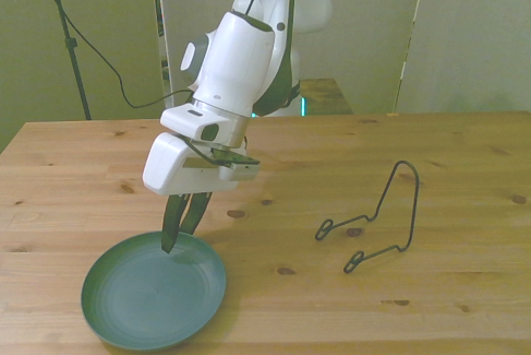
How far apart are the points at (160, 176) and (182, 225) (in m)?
0.151
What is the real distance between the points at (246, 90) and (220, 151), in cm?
9.2
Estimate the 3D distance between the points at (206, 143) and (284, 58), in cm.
22.5
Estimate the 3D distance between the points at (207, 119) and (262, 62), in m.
0.105
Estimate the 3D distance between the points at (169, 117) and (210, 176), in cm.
11.8
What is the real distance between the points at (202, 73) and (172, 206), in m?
0.187
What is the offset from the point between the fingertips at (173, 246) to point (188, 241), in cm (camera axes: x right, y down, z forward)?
2.0, -0.4, 1.0
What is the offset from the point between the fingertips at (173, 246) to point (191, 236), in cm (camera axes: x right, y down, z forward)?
2.5, -1.2, 1.1
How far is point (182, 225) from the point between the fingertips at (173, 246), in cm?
3.4
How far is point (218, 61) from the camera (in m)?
0.557
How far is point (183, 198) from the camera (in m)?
0.588
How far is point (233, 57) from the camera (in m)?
0.550
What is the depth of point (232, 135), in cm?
57.3
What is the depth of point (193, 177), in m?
0.576
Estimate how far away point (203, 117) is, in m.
0.555
